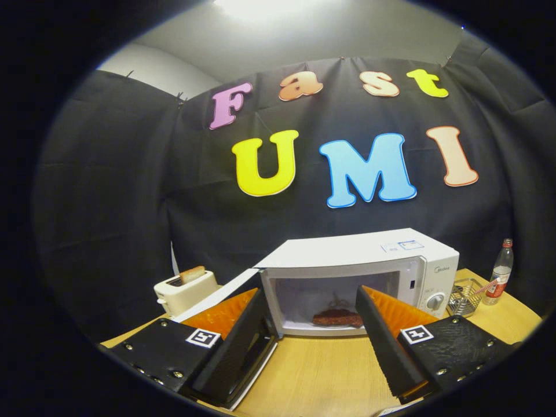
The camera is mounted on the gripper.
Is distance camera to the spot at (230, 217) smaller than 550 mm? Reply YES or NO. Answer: NO
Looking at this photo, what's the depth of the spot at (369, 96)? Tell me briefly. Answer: I'd estimate 633 mm.
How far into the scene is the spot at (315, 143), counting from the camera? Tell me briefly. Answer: I'd say 716 mm.
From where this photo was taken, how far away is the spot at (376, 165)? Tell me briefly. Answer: I'd estimate 613 mm.
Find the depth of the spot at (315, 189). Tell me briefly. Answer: It's roughly 703 mm from the lens.
